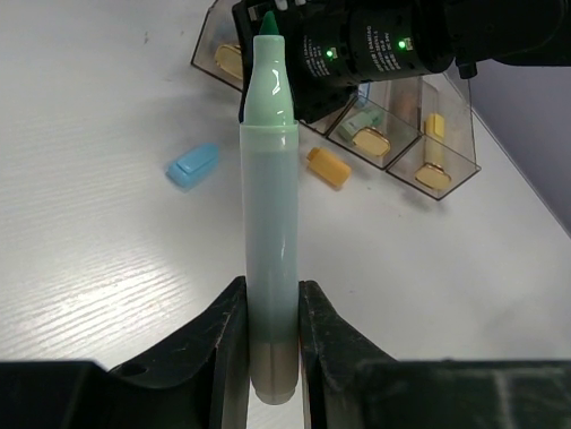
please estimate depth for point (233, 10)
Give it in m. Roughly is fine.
0.33m

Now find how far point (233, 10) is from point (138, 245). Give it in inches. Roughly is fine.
7in

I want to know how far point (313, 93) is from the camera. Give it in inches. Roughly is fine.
14in

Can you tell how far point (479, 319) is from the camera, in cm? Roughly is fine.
44cm

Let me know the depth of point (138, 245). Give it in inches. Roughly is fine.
13in

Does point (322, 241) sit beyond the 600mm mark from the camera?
no

